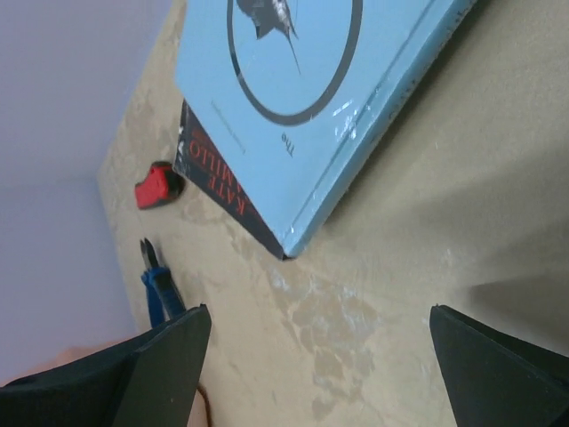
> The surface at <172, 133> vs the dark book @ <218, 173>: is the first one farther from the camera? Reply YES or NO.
YES
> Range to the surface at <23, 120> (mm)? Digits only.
485
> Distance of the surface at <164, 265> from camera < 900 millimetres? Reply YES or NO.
YES
